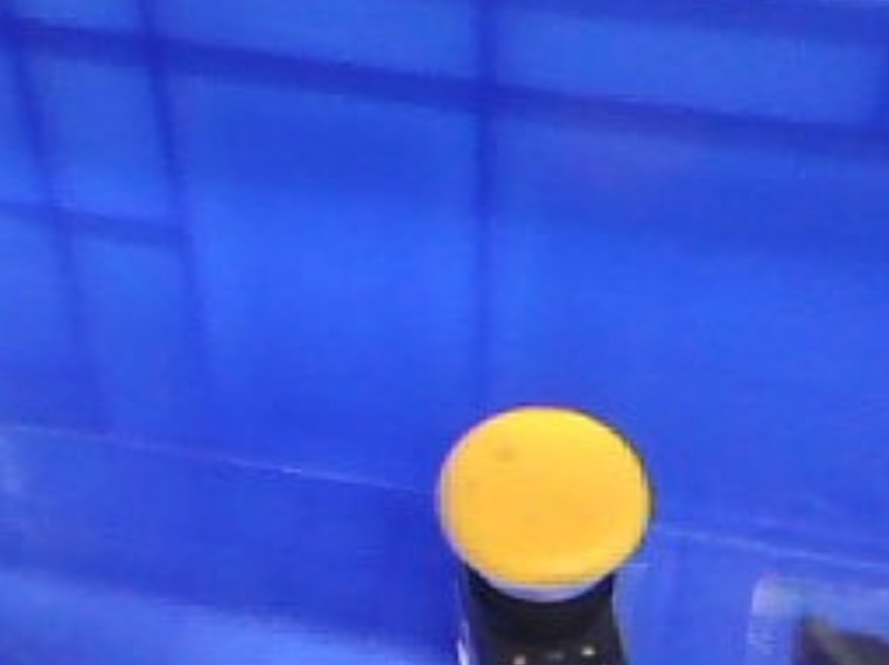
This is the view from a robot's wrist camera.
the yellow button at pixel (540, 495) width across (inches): 1.5
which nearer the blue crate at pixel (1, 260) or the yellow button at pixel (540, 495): yellow button
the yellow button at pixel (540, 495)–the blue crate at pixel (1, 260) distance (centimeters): 13.2
